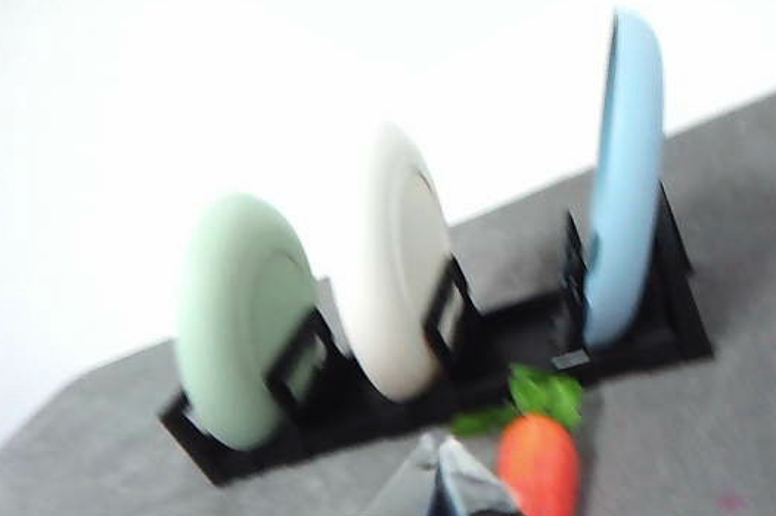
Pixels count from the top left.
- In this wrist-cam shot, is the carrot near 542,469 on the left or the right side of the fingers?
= right
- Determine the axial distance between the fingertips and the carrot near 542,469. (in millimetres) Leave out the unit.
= 175
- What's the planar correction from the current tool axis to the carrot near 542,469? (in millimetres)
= right: 53; down: 116
